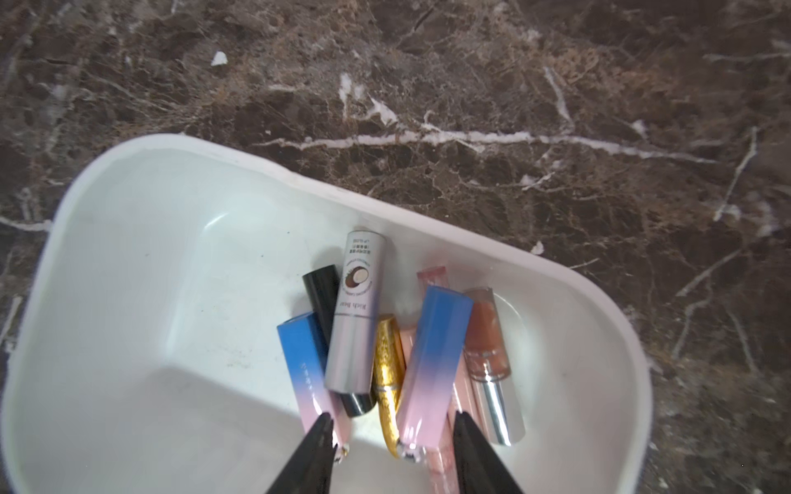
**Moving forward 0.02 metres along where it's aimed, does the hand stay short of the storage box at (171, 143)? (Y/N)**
Y

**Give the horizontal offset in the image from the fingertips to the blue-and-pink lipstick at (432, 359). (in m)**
Maybe 0.018 metres to the right.

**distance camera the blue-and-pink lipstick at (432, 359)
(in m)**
Estimated at 0.134 metres.

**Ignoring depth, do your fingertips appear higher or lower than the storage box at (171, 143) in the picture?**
The fingertips are lower in the picture.

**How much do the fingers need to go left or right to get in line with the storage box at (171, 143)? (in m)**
Close to 0.090 metres to the left.

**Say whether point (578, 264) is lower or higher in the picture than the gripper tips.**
Point (578, 264) is higher in the picture.

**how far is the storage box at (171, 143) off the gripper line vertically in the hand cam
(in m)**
Just 0.073 metres up.

